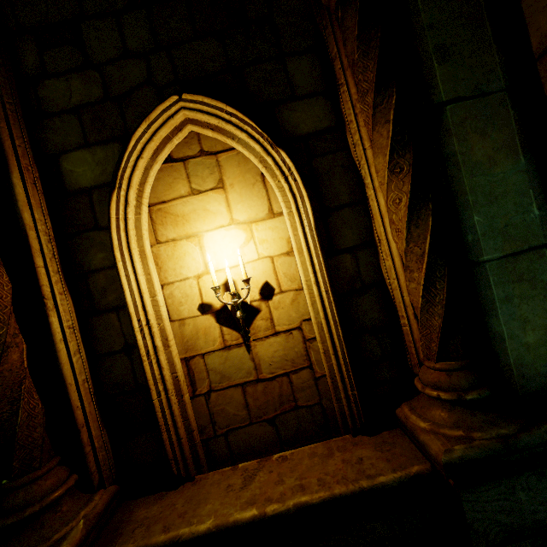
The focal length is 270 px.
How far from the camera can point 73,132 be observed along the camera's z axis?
9.50 feet

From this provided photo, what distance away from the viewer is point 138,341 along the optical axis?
2.84 m

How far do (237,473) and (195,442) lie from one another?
566 mm

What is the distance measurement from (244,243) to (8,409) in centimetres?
270

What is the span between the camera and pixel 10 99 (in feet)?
9.30

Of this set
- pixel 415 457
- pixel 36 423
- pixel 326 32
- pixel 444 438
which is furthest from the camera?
pixel 326 32

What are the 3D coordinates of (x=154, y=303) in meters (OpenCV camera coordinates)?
(-1.32, 0.34, 3.02)

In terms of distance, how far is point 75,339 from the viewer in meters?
2.85

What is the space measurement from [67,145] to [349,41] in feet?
10.0

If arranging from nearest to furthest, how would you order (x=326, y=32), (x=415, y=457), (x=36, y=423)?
1. (x=415, y=457)
2. (x=36, y=423)
3. (x=326, y=32)

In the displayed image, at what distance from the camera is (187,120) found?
3031 millimetres

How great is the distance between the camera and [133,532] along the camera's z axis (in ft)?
8.00

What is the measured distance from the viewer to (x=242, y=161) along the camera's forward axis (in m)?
3.13

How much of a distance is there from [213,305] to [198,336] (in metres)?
0.39

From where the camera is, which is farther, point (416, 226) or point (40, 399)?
point (40, 399)

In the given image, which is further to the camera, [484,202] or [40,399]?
[40,399]

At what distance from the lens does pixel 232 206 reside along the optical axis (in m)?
3.12

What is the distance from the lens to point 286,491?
2.44m

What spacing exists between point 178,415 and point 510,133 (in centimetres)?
414

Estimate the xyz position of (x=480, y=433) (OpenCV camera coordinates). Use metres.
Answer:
(1.68, 1.30, 2.22)

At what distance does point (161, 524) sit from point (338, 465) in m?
1.68

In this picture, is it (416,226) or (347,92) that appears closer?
(416,226)

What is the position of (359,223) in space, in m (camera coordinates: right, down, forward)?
(0.92, -0.54, 2.94)
